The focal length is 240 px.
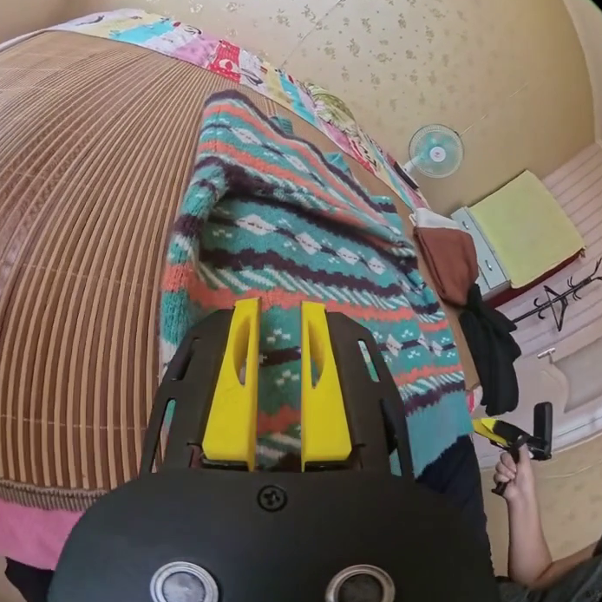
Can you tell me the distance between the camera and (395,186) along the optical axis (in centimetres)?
119.7

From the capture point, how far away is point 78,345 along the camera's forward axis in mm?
127

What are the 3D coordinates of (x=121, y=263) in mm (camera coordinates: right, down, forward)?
(-151, -33, 172)

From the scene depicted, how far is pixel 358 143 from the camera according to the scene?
3.838ft

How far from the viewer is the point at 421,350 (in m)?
0.399

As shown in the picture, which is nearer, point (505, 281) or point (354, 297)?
point (354, 297)

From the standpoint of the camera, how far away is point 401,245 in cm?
53.3

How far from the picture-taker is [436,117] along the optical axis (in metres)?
1.458

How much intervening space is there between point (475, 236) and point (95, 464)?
116.86 inches

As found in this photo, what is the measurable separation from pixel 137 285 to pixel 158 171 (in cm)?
16.2

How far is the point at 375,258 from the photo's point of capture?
0.464 meters

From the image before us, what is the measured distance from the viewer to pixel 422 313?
54.1cm

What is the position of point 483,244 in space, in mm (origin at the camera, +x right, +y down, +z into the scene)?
(1907, -598, 2133)

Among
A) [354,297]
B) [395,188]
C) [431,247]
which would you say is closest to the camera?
[354,297]

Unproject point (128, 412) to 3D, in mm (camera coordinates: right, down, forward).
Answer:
(-116, 76, 131)

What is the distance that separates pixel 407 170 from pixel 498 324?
4.585 ft

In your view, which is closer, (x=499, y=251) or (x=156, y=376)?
(x=156, y=376)

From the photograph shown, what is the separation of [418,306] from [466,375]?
0.334 m

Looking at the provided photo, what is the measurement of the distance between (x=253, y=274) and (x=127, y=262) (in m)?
0.126

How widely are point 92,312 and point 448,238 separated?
1.077 meters

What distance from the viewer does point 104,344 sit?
140 mm

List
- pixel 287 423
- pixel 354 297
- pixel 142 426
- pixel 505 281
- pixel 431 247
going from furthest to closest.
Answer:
1. pixel 505 281
2. pixel 431 247
3. pixel 354 297
4. pixel 287 423
5. pixel 142 426

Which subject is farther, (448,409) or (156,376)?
(448,409)
